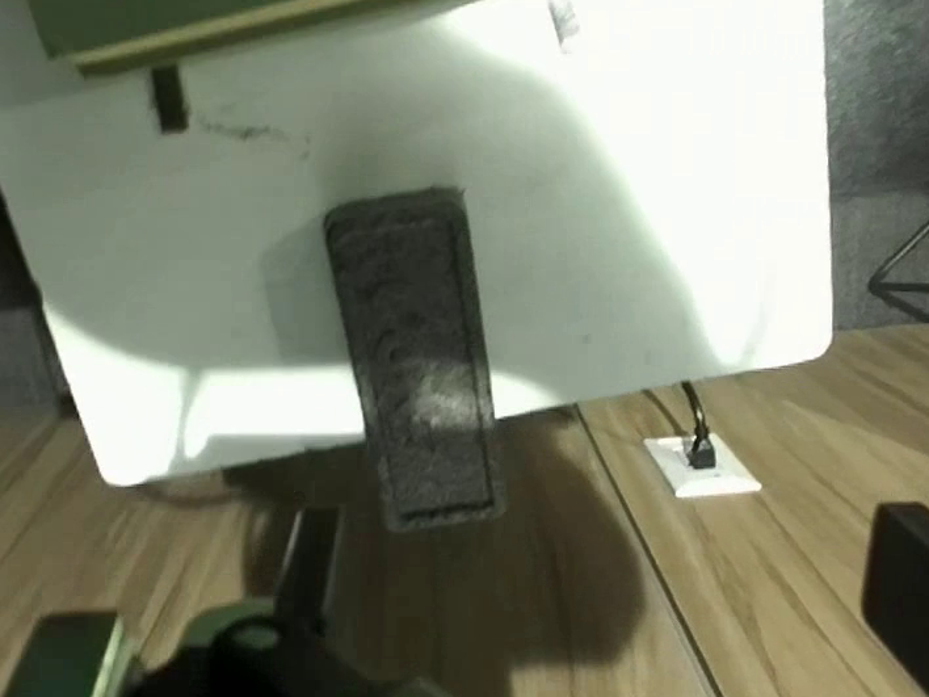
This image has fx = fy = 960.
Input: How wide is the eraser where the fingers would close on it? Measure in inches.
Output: 1.9
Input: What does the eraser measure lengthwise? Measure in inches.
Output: 4.9
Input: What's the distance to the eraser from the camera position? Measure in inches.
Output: 13.6
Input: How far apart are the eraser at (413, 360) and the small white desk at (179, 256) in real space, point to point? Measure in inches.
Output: 3.9
